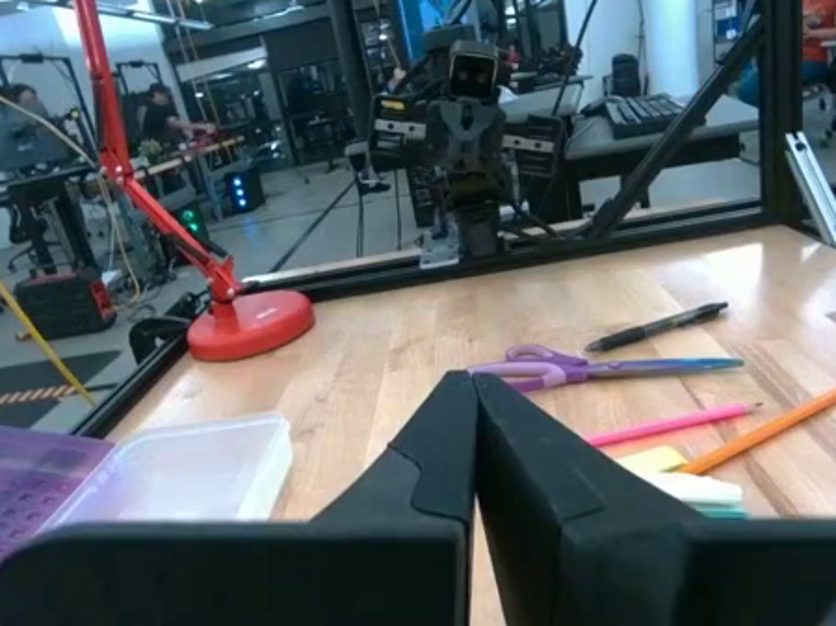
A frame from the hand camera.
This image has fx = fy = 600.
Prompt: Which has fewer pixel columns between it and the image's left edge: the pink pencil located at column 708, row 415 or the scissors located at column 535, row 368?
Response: The scissors

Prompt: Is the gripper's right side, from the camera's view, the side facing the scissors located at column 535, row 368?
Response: Yes

